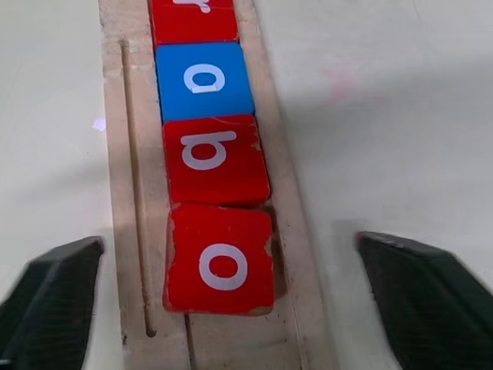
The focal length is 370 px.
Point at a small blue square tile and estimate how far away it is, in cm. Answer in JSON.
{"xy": [204, 76], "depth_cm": 13.3}
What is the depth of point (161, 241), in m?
0.12
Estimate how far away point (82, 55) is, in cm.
15.7
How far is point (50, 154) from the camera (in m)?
0.14
